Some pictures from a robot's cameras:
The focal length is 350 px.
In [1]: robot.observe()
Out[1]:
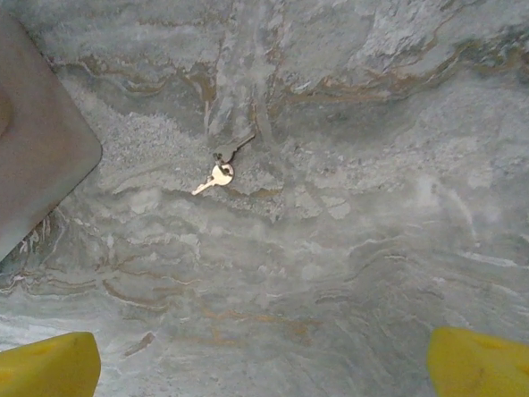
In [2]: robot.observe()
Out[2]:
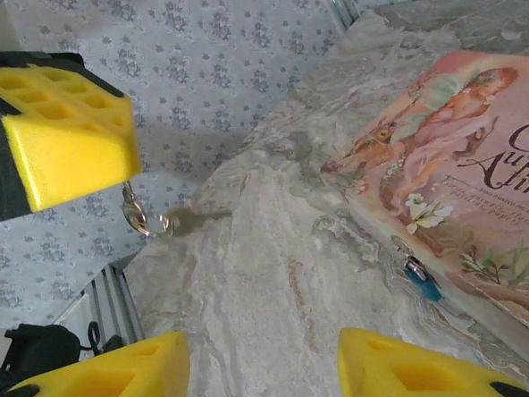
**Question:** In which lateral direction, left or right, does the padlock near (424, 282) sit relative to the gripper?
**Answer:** Right.

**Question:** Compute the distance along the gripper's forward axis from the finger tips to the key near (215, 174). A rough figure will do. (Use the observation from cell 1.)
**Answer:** 14 cm.

